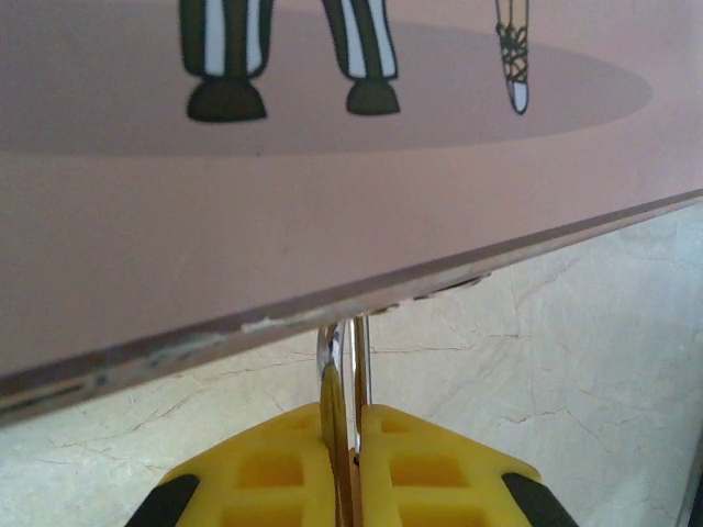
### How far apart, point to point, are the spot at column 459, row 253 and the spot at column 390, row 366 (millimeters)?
126 mm

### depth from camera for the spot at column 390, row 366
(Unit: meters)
0.180 m

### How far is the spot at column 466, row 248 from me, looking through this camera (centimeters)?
6.3 cm

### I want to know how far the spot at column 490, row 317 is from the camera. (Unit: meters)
0.213 m

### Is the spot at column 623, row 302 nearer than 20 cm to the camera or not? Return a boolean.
false

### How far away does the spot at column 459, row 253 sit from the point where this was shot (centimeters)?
6.2 cm

